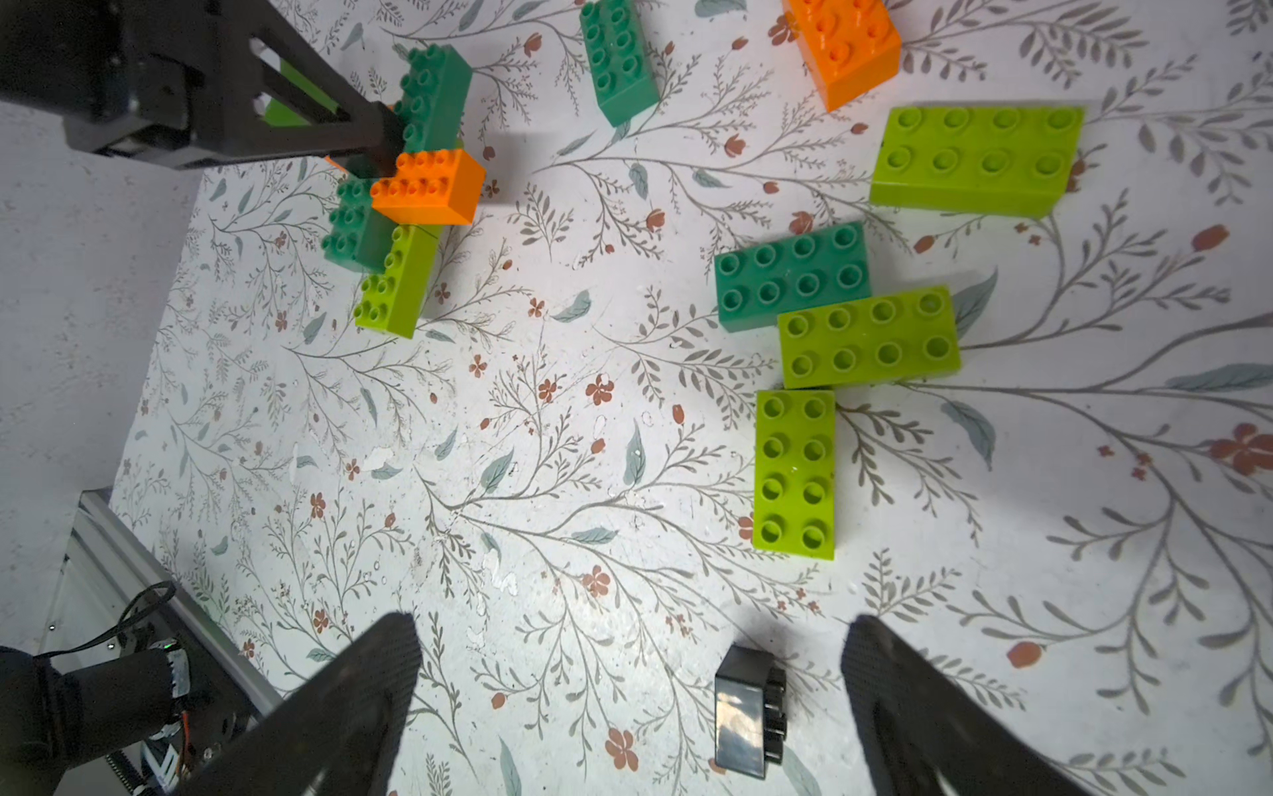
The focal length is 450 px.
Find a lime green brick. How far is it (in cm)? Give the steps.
Pixel: (793, 529)
Edges: (755, 474), (833, 475)
Span in pixels = sqrt((833 - 755)**2 + (475 - 474)**2) = 78 px
True span ~ 3.1 cm
Distance from the camera = focal length * true span / span in pixels = 450 * 3.1 / 78 = 17.9 cm
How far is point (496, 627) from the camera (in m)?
0.263
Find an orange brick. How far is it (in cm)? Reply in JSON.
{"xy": [431, 192], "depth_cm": 24.3}
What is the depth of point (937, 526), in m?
0.179
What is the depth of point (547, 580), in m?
0.252
